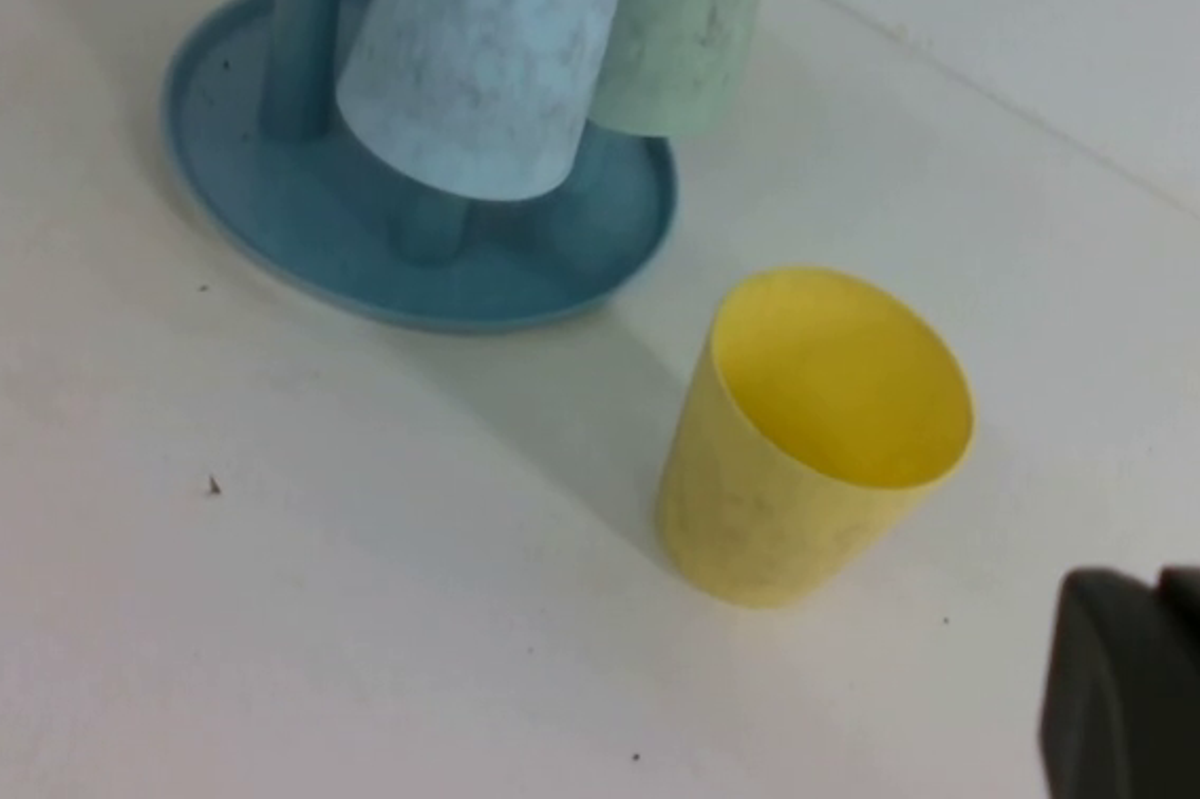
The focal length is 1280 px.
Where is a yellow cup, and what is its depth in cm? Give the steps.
Location: (827, 409)
Edge pixels: (754, 606), (876, 290)
Apparent size = sqrt((876 - 754)**2 + (606 - 290)**2) = 339 px
Real size ~ 10.1 cm
Distance from the camera = focal length * real size / apparent size = 1280 * 10.1 / 339 = 38.1 cm
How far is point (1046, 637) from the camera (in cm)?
42.3
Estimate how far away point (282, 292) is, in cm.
42.0
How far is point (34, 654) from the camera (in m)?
0.320
